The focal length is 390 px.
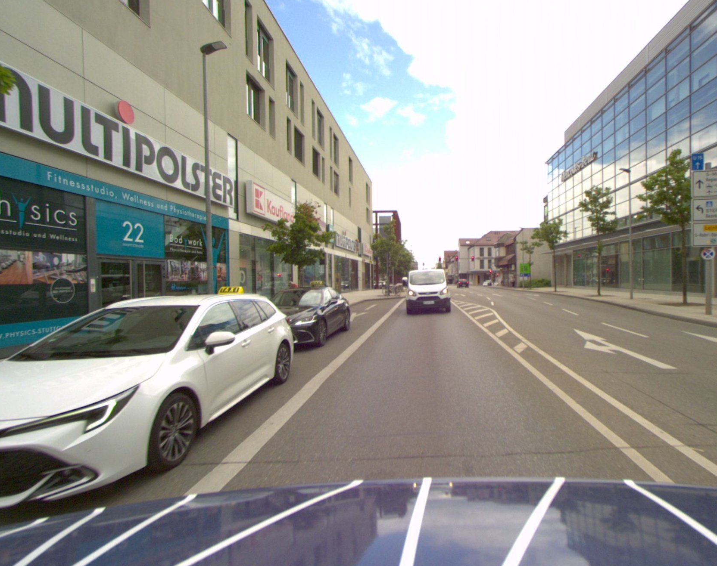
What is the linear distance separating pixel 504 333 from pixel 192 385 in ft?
28.7

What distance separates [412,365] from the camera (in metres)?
7.41

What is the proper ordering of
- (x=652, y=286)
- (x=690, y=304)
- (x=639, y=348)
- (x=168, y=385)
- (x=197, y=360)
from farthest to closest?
(x=652, y=286) > (x=690, y=304) > (x=639, y=348) > (x=197, y=360) > (x=168, y=385)

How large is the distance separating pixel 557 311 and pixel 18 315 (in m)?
18.2

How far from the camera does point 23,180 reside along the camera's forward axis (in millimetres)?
9721

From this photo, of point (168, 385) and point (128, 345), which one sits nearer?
point (168, 385)

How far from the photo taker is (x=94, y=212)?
453 inches

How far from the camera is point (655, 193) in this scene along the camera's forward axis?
17.8 m

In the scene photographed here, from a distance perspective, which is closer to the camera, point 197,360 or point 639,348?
point 197,360

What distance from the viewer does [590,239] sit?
35610 millimetres

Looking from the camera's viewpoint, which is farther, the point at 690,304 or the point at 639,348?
the point at 690,304

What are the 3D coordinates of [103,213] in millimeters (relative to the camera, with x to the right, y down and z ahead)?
(-6519, -1838, 11775)

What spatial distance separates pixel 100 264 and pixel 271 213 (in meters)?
10.5

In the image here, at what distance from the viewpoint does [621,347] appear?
8237mm

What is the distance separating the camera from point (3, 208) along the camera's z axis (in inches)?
370

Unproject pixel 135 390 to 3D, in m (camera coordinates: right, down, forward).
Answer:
(-1.75, 0.87, 3.57)

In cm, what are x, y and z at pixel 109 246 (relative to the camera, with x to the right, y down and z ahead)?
(-648, -97, 1196)

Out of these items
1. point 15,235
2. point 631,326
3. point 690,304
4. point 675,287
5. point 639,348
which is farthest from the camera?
point 675,287

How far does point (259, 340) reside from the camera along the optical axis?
18.6ft

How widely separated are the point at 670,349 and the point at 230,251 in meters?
16.4

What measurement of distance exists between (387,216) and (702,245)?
2069 inches

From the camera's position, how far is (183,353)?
5048mm

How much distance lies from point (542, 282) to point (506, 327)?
42.9m
